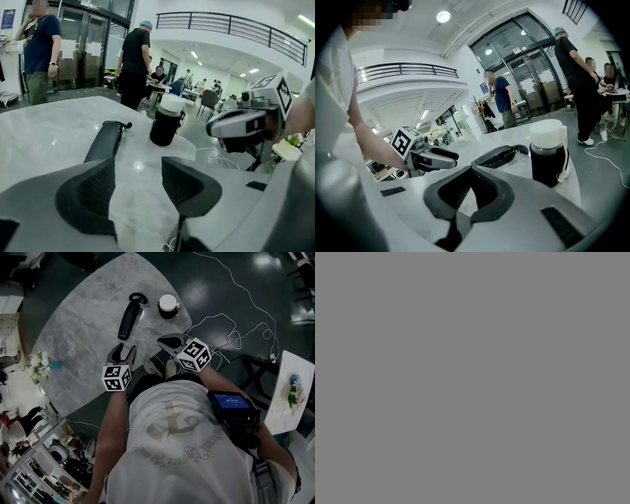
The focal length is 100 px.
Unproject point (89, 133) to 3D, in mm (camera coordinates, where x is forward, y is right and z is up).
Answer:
(287, -216, -32)

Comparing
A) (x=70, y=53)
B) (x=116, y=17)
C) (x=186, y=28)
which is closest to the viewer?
(x=70, y=53)

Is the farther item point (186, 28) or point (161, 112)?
point (186, 28)

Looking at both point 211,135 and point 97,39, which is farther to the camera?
point 97,39

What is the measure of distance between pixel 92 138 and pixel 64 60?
3.153 meters

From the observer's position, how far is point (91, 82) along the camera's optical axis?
2702mm

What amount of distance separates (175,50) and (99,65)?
3.698m

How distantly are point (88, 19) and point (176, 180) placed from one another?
3.857 metres

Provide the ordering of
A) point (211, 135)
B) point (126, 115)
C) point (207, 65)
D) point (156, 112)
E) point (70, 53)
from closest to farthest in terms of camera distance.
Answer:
point (211, 135), point (156, 112), point (126, 115), point (70, 53), point (207, 65)

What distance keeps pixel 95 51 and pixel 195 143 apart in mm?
3720

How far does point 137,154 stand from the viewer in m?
0.287

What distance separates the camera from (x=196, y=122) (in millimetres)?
2661

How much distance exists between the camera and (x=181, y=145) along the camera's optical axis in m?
0.381

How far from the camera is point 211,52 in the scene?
347.6cm

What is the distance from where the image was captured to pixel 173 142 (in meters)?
0.385

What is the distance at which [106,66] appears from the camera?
9.569 feet

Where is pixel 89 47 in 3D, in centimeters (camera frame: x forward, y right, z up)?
(203.4, -196.6, 233.3)

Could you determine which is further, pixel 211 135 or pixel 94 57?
pixel 94 57

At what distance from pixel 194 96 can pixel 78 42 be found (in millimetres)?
4357

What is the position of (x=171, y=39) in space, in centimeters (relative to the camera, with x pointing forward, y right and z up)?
(329.9, 71.5, 350.0)

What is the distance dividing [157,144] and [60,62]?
10.683 ft

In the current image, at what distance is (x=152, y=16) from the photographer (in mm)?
2921

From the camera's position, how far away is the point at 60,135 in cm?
23.0
